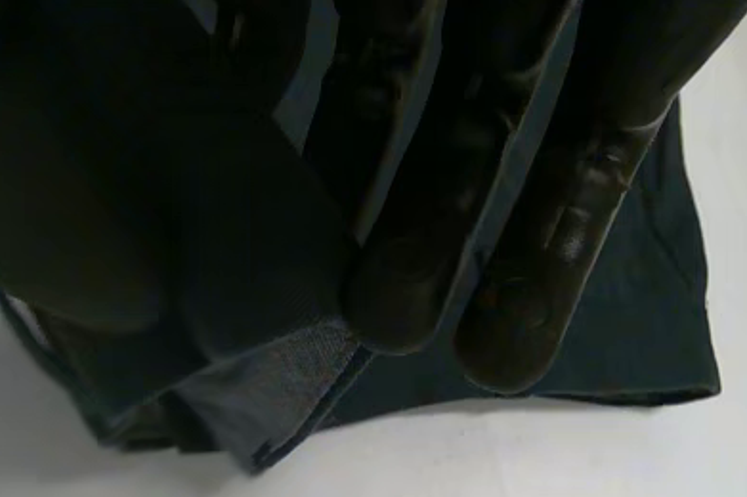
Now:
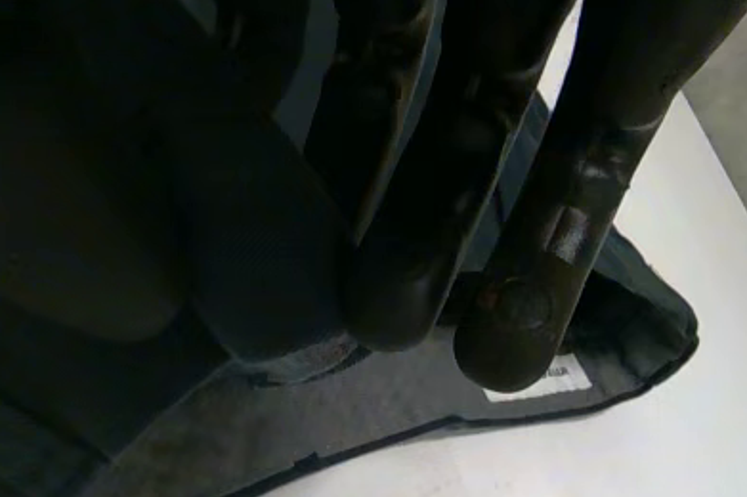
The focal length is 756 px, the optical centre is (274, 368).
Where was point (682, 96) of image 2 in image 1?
out of view
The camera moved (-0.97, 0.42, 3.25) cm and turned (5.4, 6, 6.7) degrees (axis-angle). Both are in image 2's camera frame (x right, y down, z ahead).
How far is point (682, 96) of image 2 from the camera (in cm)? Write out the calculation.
Match in image 1: out of view, so can't triangulate
Depth: about 66.0 cm
